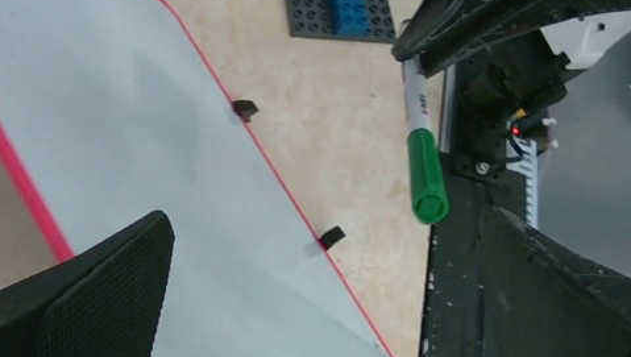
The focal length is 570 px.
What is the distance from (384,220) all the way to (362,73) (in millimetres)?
168

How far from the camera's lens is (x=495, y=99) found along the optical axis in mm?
610

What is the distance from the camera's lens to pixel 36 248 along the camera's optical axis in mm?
455

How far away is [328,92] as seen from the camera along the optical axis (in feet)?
1.980

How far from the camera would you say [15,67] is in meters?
0.270

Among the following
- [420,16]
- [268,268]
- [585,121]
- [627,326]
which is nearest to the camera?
[627,326]

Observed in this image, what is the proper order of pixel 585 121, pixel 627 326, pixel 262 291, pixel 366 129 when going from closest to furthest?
pixel 627 326 < pixel 262 291 < pixel 366 129 < pixel 585 121

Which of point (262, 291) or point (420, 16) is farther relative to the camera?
point (262, 291)

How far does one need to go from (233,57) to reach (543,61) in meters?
0.303

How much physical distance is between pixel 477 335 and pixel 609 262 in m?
0.211

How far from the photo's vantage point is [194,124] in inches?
16.53

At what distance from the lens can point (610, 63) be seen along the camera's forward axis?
0.783 metres

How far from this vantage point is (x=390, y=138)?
0.612m

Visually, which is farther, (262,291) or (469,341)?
(469,341)

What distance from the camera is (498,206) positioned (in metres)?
0.629

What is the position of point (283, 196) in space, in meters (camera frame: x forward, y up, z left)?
(0.505, -0.016, 0.028)

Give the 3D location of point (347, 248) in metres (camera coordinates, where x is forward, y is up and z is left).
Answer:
(0.553, -0.067, -0.031)

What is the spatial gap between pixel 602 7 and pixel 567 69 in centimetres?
35.4

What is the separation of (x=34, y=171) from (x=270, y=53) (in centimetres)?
38.1

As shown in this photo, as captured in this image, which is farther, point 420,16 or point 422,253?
point 422,253

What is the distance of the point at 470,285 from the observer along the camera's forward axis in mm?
585

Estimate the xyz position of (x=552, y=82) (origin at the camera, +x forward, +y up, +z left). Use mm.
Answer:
(535, 92, -227)

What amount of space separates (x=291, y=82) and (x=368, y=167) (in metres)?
0.119
